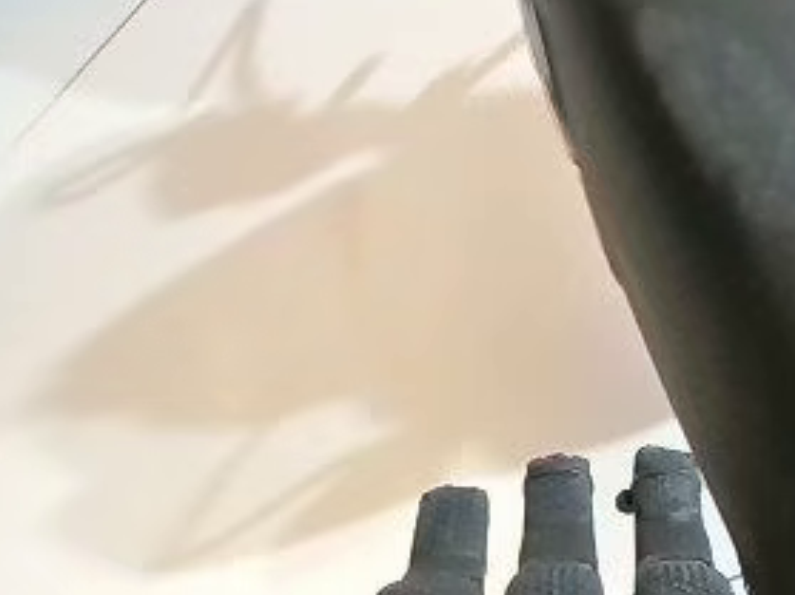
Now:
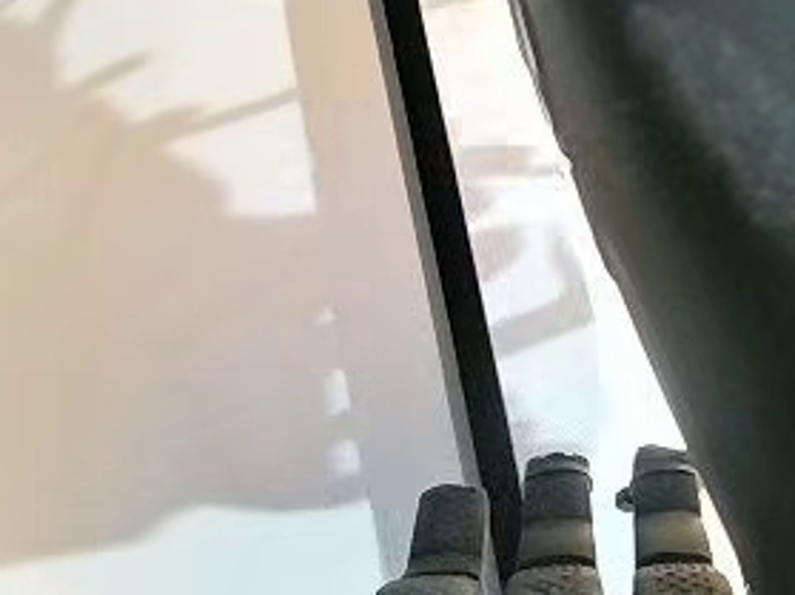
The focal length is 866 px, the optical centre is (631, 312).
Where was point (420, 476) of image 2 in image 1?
out of view
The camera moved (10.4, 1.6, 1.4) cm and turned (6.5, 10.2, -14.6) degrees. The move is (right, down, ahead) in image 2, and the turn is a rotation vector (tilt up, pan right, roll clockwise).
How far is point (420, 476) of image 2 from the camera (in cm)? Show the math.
Match in image 1: out of view, so can't triangulate
Estimated depth: about 34.4 cm
